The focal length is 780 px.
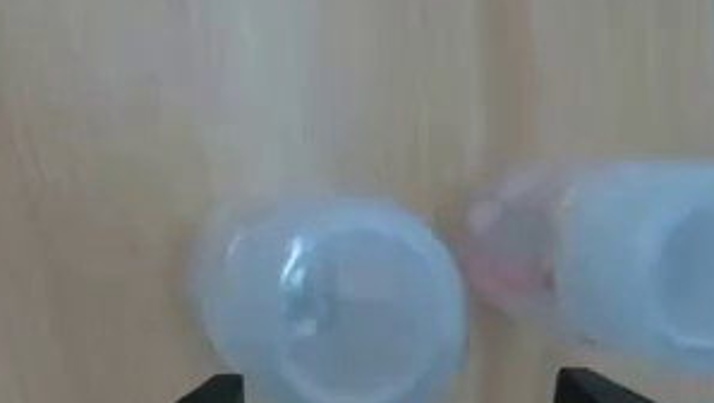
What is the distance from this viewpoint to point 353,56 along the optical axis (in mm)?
164

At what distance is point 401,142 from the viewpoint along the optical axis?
0.549ft

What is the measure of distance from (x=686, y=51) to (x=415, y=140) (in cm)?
7.0

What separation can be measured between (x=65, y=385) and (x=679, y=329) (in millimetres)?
112

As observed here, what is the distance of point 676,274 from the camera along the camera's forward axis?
11.6 cm

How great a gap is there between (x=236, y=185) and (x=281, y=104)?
19 mm

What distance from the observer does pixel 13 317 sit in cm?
14.6

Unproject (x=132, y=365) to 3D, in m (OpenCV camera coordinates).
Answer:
(-0.045, 0.033, 0.153)

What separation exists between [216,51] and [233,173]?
0.024 metres

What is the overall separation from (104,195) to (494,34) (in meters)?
0.089

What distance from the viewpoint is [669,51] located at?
185 millimetres

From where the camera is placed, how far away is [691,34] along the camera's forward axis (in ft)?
0.612

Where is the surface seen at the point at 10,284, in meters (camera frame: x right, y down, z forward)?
(-0.067, 0.016, 0.146)

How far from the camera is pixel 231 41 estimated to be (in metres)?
0.156

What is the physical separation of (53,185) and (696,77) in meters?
0.145

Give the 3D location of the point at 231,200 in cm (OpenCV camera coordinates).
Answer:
(-2.6, 0.0, 15.7)

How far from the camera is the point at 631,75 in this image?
0.599 feet

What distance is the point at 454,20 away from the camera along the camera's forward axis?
0.556 feet
